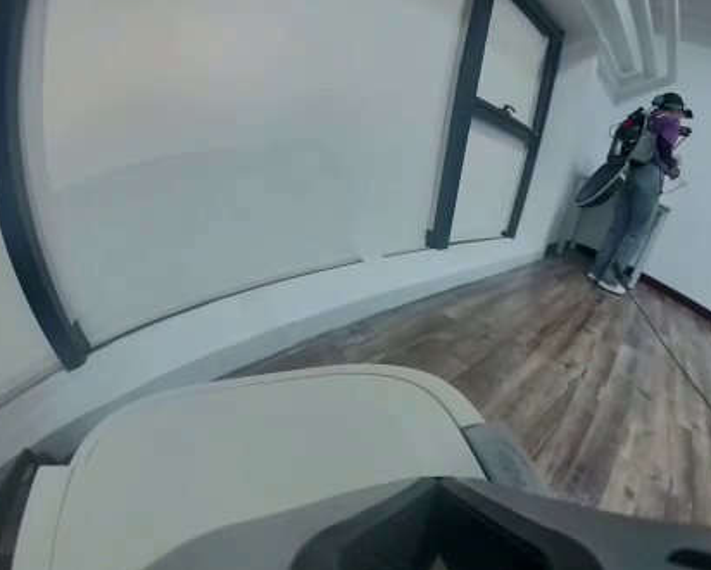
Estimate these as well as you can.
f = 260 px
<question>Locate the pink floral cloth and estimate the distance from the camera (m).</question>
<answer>can't see any pink floral cloth</answer>
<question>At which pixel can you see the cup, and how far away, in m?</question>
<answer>cup not found</answer>
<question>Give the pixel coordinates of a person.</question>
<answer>x=637, y=187</answer>
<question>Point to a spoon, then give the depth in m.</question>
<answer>no spoon visible</answer>
